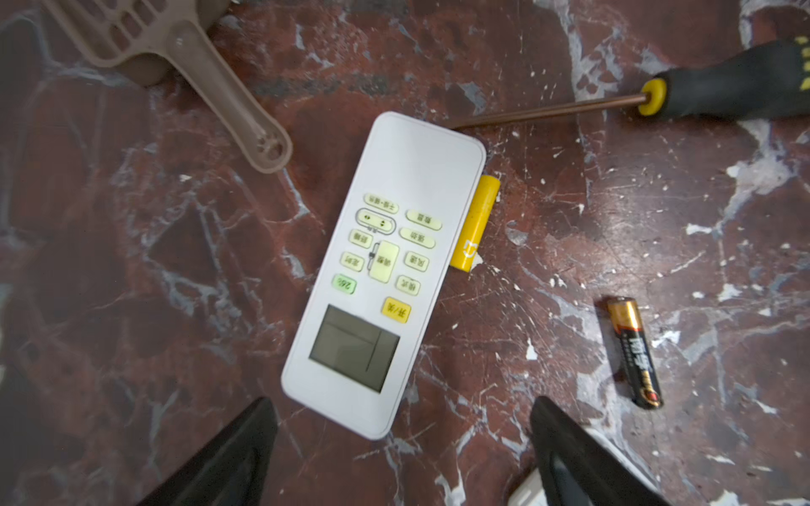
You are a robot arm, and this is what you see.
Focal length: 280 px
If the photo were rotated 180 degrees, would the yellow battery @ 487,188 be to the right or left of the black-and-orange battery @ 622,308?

right

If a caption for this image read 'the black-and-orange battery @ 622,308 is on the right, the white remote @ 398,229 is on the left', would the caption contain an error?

no

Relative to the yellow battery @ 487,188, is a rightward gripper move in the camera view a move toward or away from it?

toward

